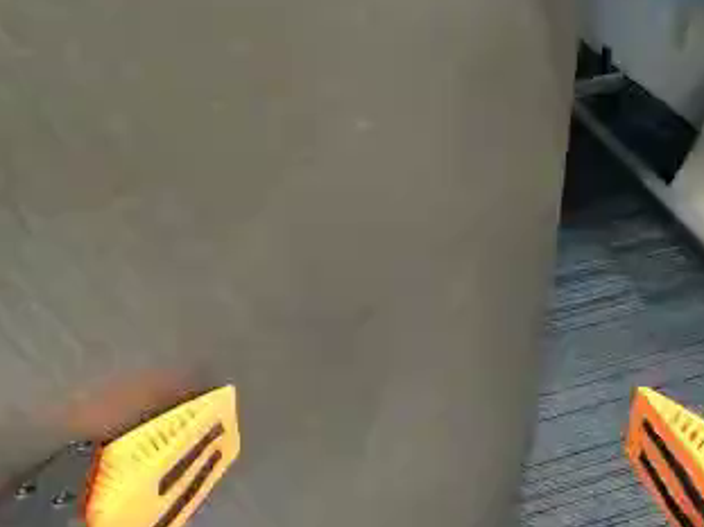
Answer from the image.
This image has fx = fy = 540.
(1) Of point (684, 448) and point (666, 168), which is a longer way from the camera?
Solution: Point (666, 168)
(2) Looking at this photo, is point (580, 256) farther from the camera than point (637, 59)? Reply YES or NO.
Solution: NO
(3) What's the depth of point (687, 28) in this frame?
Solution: 1.47 m
